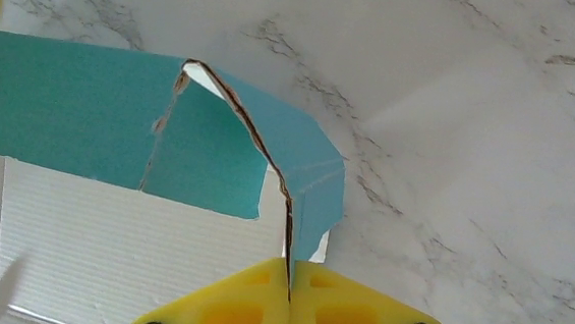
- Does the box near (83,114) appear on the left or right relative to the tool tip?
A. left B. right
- A
